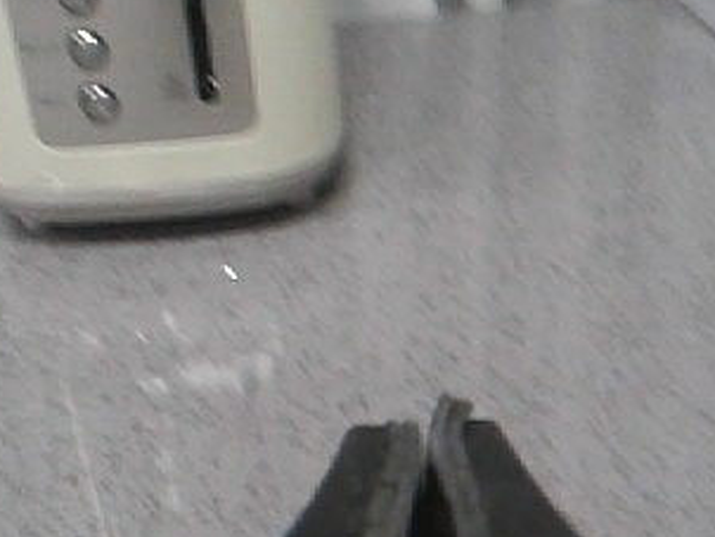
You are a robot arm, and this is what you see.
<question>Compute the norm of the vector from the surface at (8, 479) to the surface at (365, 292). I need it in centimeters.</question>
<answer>14.2 centimeters</answer>
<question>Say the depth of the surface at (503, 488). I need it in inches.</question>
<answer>4.1 inches</answer>
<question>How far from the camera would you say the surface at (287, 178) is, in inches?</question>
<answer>18.3 inches</answer>
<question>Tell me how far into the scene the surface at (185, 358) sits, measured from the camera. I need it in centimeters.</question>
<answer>40.4 centimeters</answer>
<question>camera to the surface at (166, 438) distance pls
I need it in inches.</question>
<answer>14.4 inches</answer>
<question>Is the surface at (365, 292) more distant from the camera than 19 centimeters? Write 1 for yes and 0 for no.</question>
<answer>1</answer>
